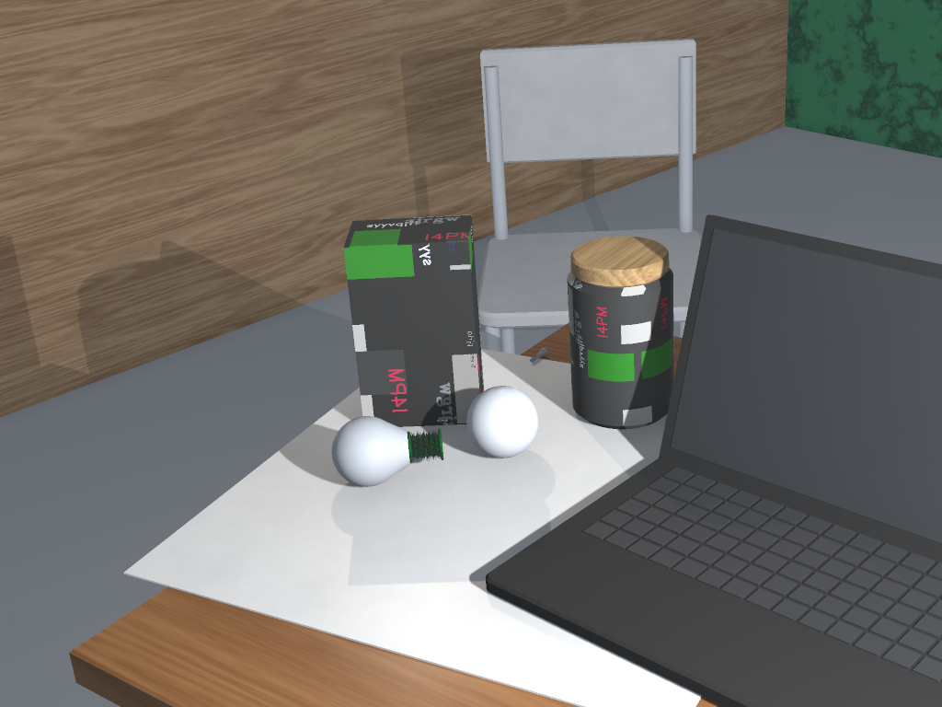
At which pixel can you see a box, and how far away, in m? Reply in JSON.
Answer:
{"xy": [415, 318], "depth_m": 1.107}

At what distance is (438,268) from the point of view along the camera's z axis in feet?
3.567

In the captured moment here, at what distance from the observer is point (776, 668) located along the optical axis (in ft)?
2.680

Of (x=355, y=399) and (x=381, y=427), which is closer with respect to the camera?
(x=381, y=427)

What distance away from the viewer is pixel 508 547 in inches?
38.40

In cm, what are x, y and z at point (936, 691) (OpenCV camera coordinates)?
(26.7, 19.4, 78.9)

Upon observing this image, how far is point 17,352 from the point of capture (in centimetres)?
328.6

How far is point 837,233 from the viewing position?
4.025m

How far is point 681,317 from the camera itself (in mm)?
2485

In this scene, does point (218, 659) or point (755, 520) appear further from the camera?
point (755, 520)

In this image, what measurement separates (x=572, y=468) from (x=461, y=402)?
12.0 cm

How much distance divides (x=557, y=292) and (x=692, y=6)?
2.256 metres

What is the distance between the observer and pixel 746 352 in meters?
1.000

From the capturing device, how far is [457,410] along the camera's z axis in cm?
114.0

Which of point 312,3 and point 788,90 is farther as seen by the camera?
point 788,90

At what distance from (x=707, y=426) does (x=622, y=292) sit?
12.5cm

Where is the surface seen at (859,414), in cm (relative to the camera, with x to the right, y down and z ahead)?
(26.6, 4.2, 94.3)

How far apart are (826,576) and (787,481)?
0.332 ft

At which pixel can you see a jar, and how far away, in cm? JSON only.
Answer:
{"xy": [621, 331], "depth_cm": 107.7}
